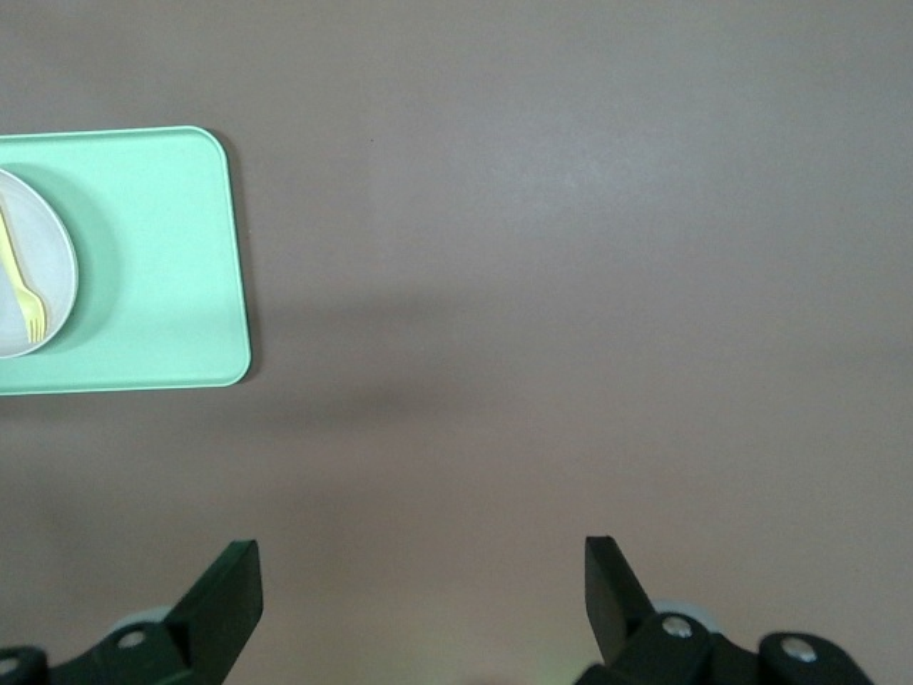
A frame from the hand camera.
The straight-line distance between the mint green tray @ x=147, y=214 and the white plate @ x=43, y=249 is 0.118 m.
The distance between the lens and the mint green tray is 0.562 m.
